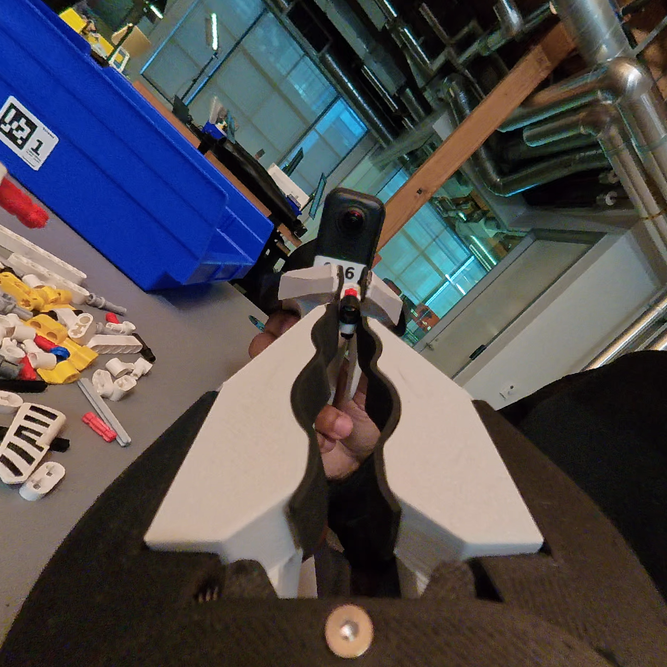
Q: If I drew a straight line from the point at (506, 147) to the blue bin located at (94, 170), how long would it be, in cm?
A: Approximately 412.4 centimetres
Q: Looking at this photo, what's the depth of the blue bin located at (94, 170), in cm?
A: Approximately 31.2 centimetres
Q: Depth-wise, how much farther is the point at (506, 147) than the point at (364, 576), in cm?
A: Approximately 342.5 centimetres
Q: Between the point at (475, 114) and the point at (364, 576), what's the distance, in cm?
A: Approximately 304.3 centimetres
